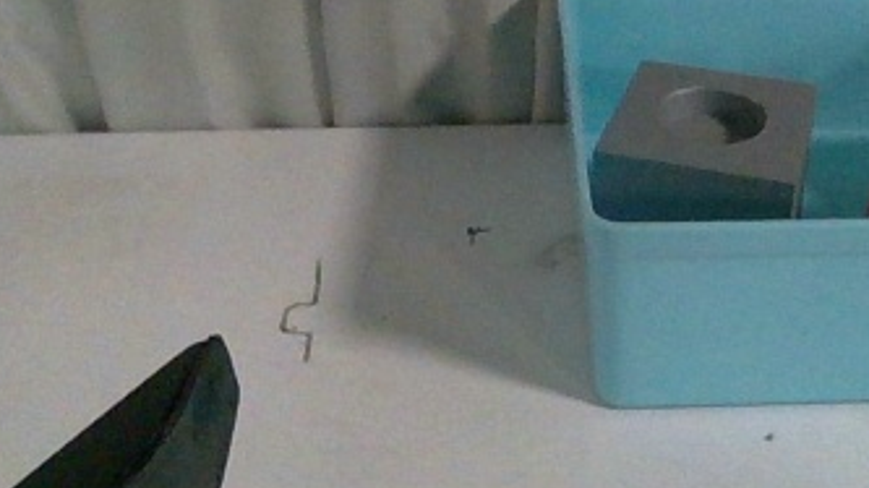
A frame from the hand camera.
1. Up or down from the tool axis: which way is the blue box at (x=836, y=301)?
Down.
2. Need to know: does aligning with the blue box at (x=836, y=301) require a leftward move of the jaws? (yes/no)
No.
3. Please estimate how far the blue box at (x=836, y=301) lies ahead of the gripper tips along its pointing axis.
24.0 centimeters.
